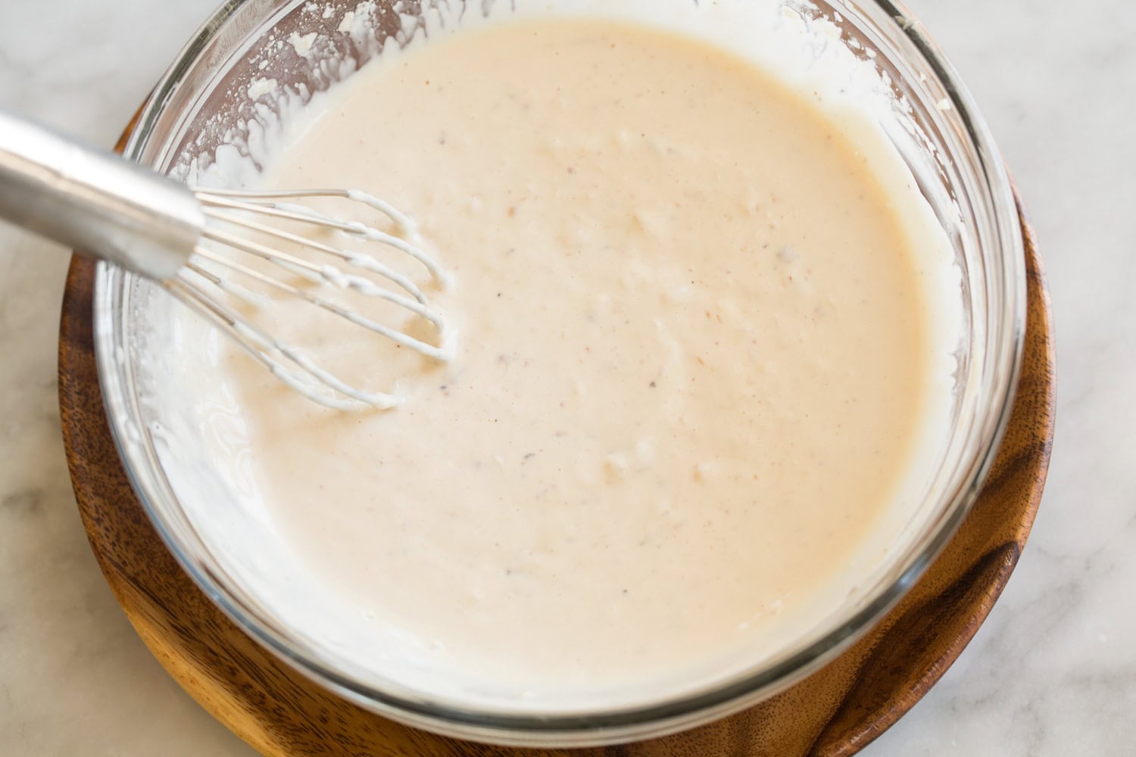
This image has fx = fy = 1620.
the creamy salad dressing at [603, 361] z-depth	35.9 centimetres
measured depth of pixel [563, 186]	37.5 centimetres
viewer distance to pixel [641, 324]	36.1 centimetres
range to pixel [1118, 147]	39.5 centimetres
